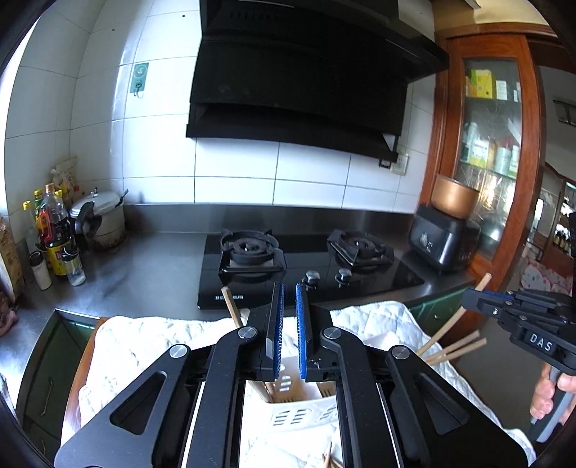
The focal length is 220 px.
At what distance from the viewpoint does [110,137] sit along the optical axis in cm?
61.8

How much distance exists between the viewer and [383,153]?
889mm

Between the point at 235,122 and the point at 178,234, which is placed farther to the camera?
the point at 178,234

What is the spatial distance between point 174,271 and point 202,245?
18.8 centimetres

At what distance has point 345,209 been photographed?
1.00 metres

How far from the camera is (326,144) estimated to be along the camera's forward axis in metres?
0.81

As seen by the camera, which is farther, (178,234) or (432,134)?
(432,134)

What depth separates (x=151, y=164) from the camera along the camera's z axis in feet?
2.38

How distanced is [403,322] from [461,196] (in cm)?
57.8

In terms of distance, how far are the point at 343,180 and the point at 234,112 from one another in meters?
0.56

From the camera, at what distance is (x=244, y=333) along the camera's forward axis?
3.02 inches

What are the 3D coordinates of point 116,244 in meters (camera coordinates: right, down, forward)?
(-0.643, 0.043, 0.636)

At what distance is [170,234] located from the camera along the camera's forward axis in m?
0.80

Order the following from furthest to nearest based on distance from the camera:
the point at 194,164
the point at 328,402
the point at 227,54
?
1. the point at 194,164
2. the point at 227,54
3. the point at 328,402

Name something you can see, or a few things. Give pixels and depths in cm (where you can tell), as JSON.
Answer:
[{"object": "pressure cooker", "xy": [103, 216], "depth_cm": 55.1}, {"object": "wooden chopstick", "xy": [230, 306]}, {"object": "holder", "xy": [299, 414], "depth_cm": 19.1}]

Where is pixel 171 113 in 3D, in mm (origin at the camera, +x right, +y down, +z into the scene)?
(-454, -456, 668)

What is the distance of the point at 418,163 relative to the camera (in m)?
1.04

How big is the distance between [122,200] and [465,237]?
1.34m
